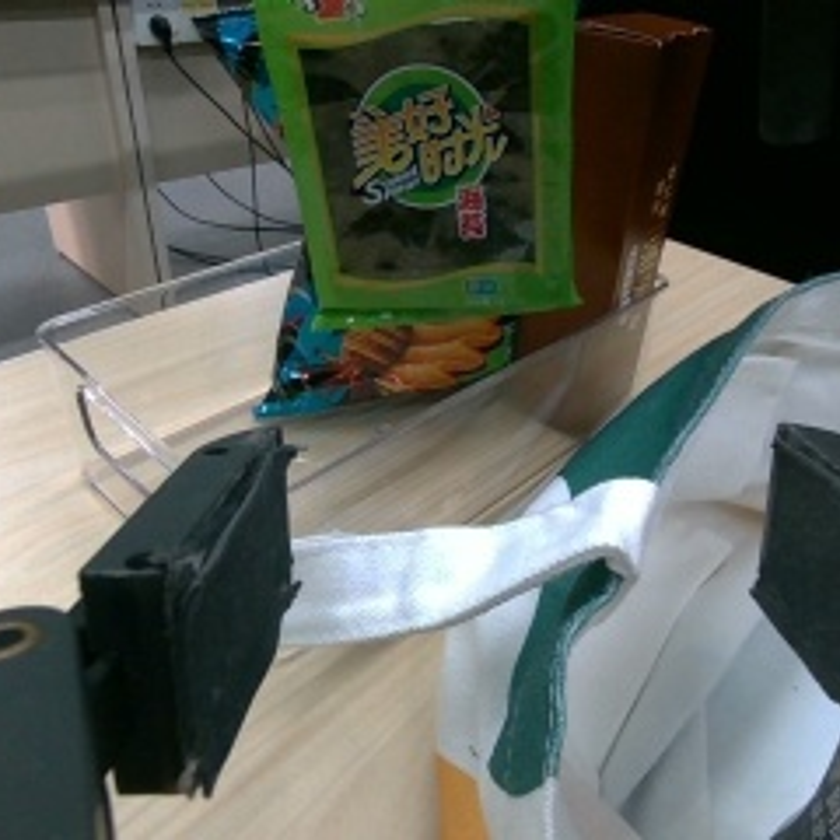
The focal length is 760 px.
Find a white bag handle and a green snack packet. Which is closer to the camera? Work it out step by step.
White bag handle: pixel (393, 586), depth ≈ 16.6 cm
Green snack packet: pixel (421, 82), depth ≈ 27.2 cm
Comparison: 16.6 < 27.2
Closer to the camera: white bag handle
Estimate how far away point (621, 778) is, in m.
0.24
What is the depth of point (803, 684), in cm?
27.9
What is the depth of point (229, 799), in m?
0.23
